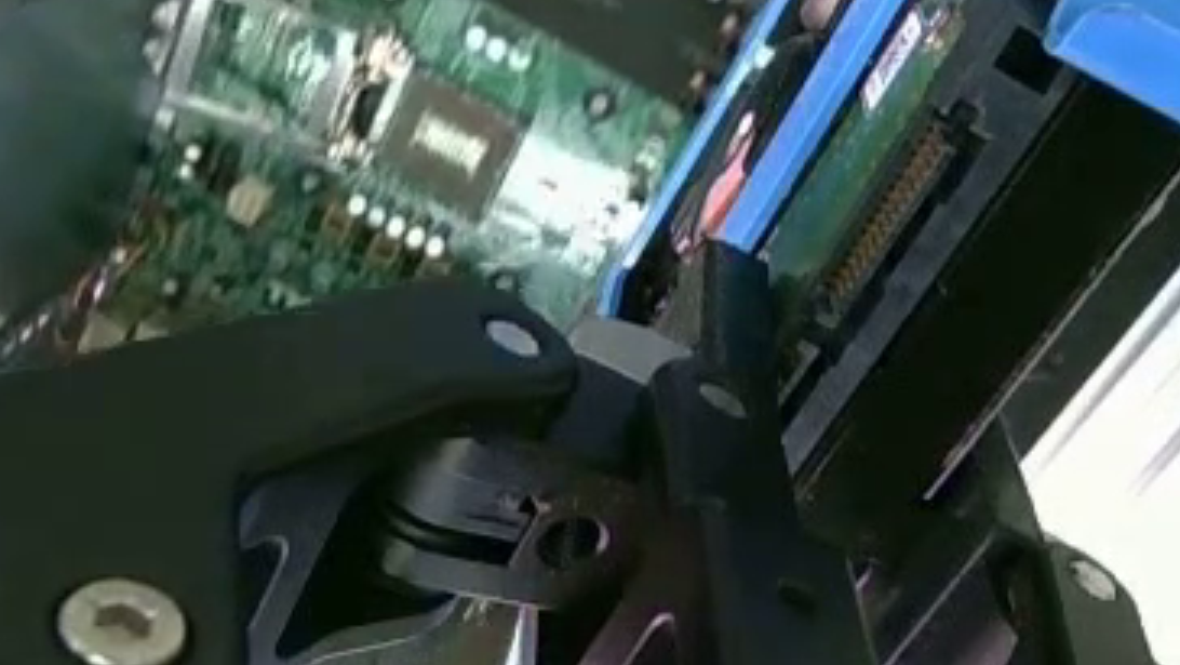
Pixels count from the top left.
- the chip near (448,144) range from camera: 43.2 centimeters
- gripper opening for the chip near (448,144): 4.2 centimeters
